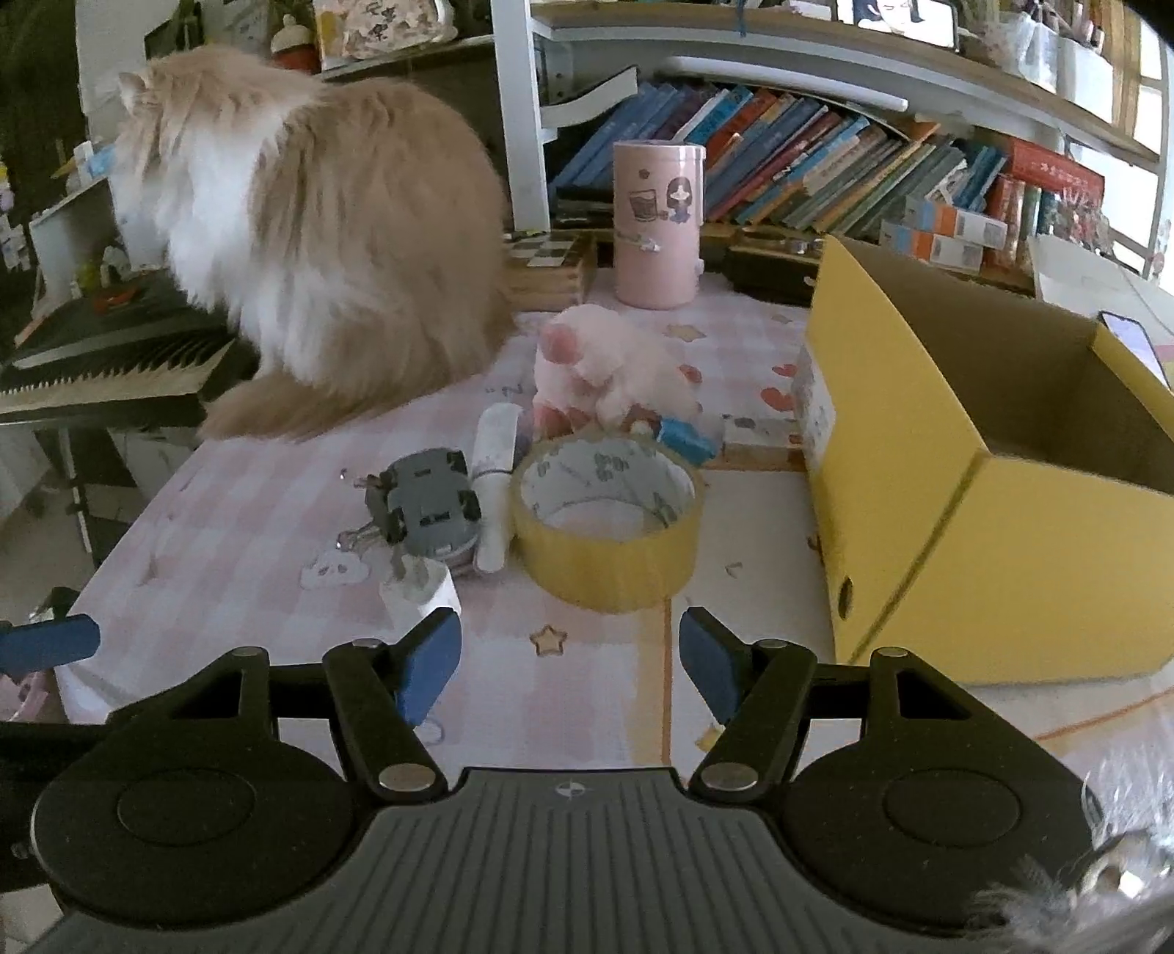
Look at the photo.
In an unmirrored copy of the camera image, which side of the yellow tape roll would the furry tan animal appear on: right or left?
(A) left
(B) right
A

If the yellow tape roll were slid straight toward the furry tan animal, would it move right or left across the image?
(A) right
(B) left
B

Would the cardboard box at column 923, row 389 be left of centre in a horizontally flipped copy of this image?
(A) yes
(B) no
A

